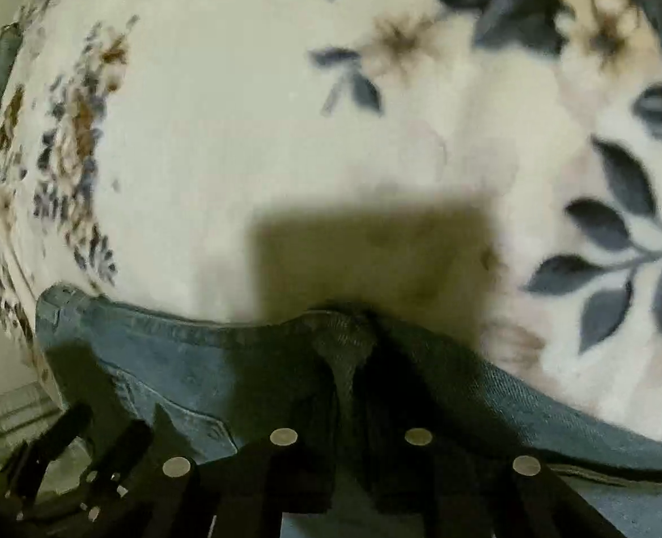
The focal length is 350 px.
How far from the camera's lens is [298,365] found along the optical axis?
0.376ft

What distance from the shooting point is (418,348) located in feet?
0.320

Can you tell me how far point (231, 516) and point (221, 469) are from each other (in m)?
0.015

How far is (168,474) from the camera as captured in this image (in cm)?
5.9

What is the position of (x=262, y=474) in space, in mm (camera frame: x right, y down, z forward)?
(-15, 42, 62)

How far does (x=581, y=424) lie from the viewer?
0.082 m

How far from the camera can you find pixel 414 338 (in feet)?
0.322

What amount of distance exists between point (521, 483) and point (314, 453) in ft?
0.154

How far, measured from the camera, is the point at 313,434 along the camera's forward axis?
0.259 ft

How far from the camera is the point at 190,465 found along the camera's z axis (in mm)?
62

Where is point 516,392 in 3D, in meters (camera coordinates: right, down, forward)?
(0.055, 0.037, 0.090)

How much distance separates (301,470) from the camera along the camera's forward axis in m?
0.069

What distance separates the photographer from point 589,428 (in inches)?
3.18

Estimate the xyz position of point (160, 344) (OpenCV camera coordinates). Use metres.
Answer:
(-0.083, 0.036, 0.151)
